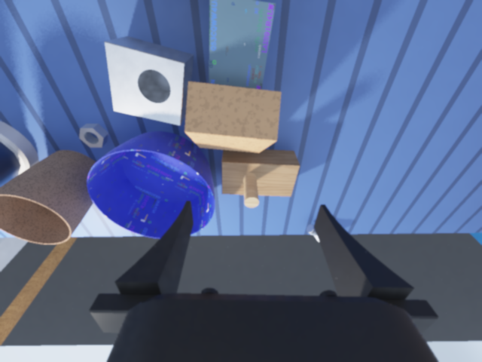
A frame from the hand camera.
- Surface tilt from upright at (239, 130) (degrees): 52 deg
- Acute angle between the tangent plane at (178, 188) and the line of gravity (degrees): 90 deg
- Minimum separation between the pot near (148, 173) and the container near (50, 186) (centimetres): 1.7cm
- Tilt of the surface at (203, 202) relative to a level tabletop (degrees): 78 deg
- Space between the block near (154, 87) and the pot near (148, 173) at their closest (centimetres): 2.5cm
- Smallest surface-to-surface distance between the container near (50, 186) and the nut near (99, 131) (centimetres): 2.9cm
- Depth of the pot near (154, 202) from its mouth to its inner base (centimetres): 6.1cm
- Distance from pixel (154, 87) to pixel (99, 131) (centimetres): 9.7cm
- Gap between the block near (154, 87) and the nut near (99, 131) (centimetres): 6.1cm
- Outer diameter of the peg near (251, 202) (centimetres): 1.6cm
